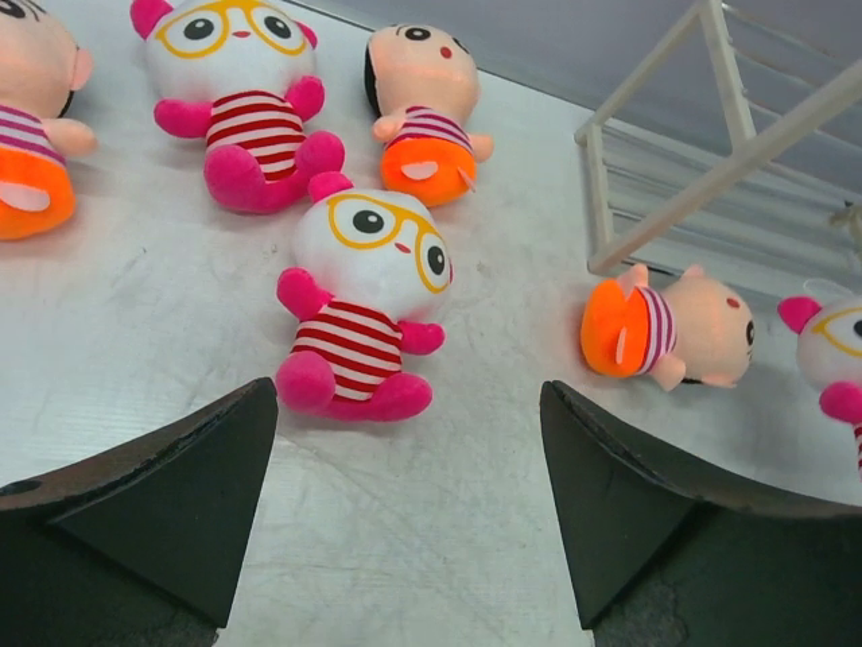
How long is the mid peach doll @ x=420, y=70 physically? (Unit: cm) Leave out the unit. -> 15.8
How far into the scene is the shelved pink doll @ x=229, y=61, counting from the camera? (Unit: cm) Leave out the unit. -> 39.5
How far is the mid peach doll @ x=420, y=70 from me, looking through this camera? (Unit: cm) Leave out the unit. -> 44.9
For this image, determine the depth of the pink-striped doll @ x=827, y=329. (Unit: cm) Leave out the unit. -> 41.5
